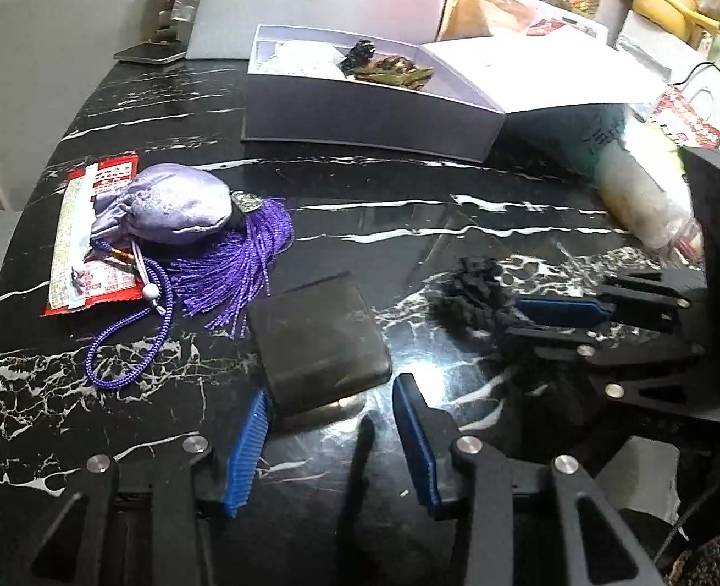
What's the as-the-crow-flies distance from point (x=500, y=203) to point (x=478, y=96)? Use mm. 121 mm
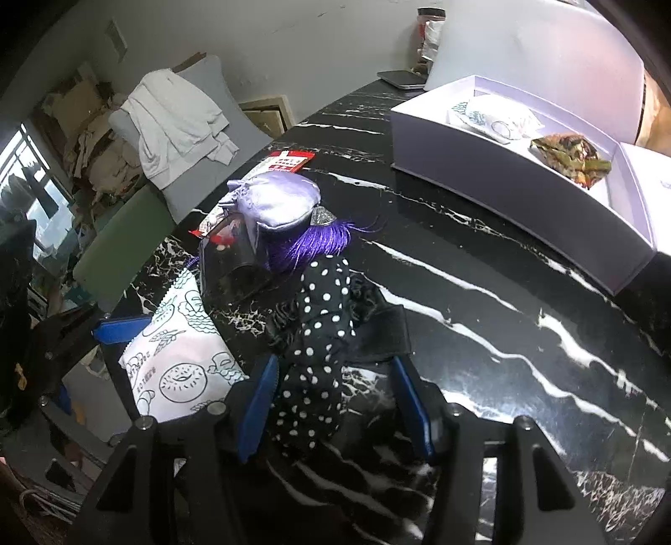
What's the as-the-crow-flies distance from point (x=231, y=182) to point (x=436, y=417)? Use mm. 208 mm
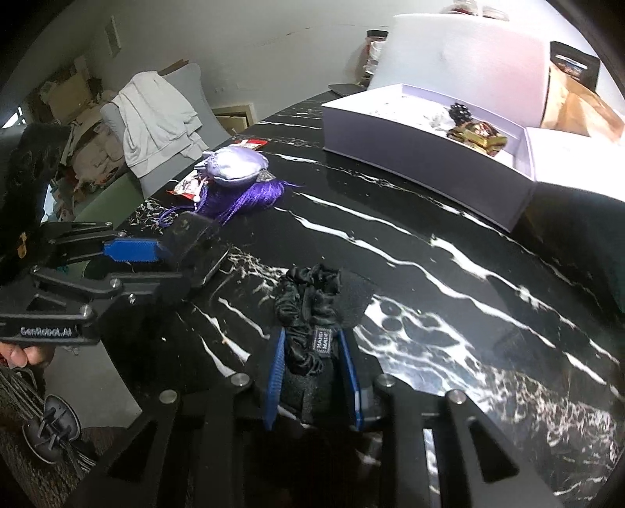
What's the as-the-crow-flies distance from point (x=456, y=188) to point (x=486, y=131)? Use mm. 126 mm
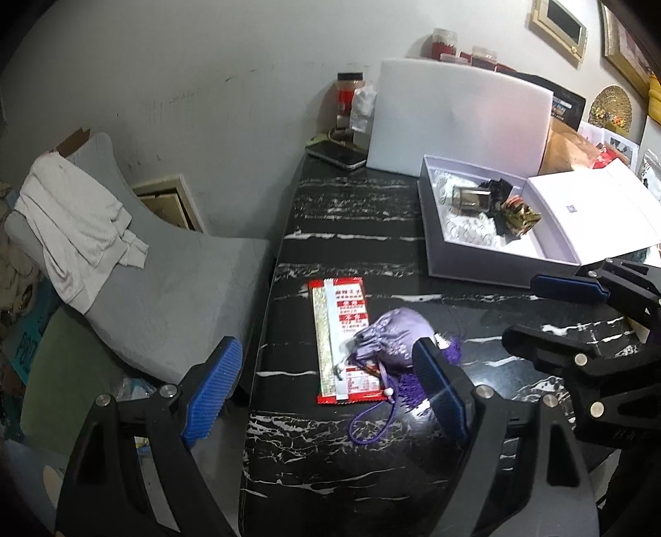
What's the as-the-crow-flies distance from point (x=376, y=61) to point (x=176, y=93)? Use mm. 544 mm
